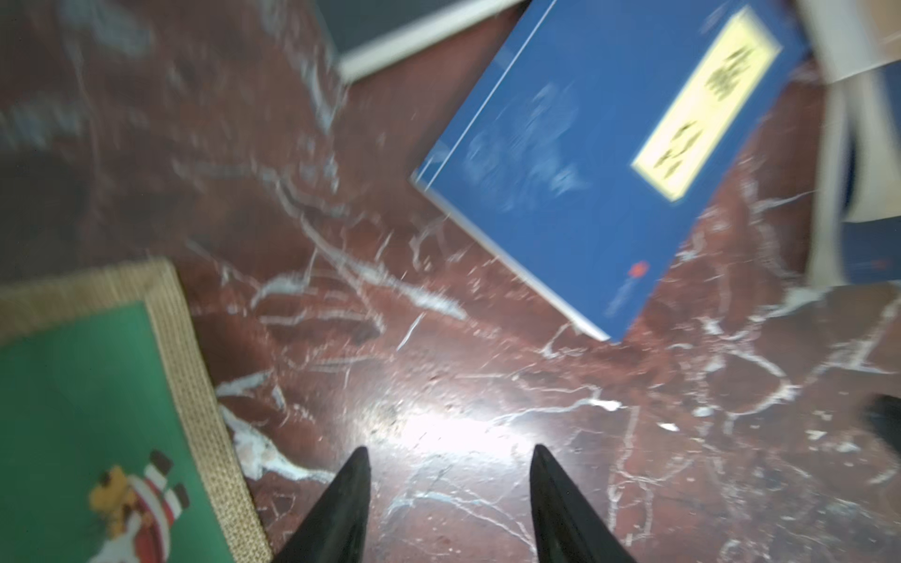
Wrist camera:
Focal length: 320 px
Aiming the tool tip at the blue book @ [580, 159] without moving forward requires 6.6cm to the right and 6.7cm up.
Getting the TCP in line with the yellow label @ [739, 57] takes 15.6cm to the right and 11.2cm up.
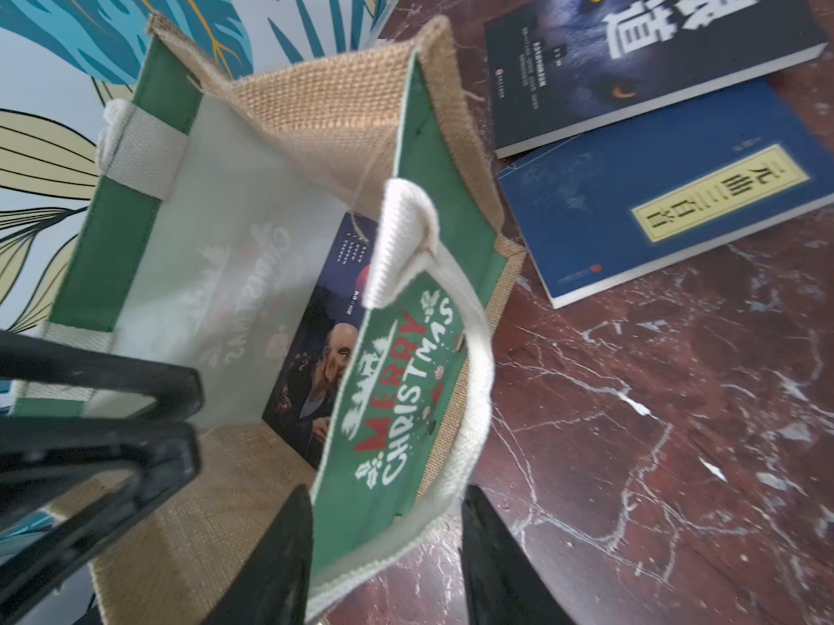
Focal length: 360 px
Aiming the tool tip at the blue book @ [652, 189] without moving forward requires 20.2cm to the right and 3.3cm up.
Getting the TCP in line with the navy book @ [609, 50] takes 18.7cm to the right and 12.5cm up.
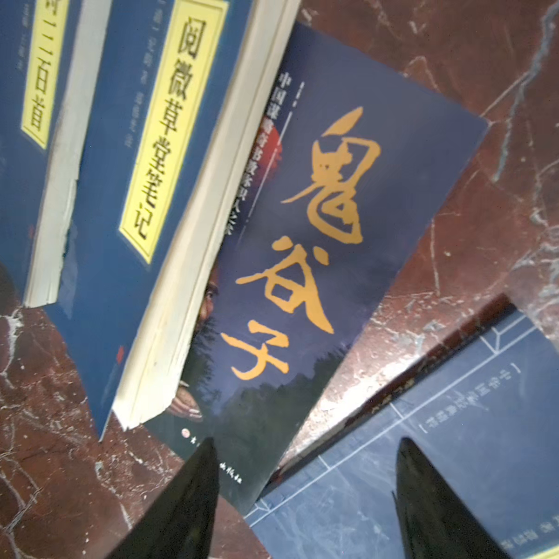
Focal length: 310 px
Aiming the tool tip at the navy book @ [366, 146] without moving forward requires 2.3cm to the right and 7.5cm up.
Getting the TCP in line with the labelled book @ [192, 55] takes 4.1cm to the left and 10.3cm up.
